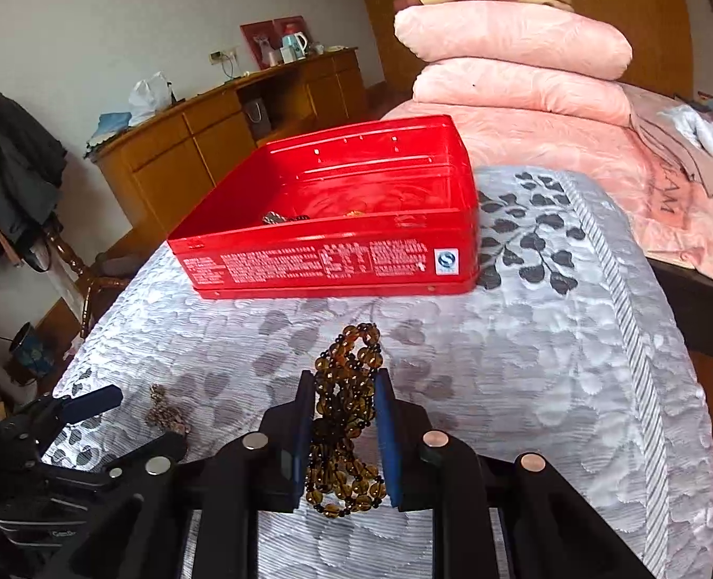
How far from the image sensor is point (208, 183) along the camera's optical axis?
1549mm

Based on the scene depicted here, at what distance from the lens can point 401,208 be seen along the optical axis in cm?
31.9

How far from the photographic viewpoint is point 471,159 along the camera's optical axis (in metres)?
0.637

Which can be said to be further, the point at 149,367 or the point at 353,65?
the point at 353,65

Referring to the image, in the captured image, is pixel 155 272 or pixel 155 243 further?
pixel 155 243

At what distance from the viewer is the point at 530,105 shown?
0.658 m

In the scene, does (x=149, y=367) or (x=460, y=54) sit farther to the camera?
(x=460, y=54)

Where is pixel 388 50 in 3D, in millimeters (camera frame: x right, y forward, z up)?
(429, 3201, 2953)

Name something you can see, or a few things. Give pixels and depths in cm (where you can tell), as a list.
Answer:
- red tin box (339, 257): 21.5 cm
- brown bead necklace (347, 412)

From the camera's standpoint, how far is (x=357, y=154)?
385 mm

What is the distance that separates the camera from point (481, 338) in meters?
0.190

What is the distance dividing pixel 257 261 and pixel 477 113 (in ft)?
2.440

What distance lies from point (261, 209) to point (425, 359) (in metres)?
0.286

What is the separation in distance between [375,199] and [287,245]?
0.532 ft

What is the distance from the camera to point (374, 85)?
3346 mm

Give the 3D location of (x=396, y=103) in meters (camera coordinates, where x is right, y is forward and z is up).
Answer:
(0.407, 2.789, 1.822)

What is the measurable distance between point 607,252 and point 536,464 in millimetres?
235

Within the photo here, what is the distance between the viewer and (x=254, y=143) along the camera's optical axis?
174.9cm
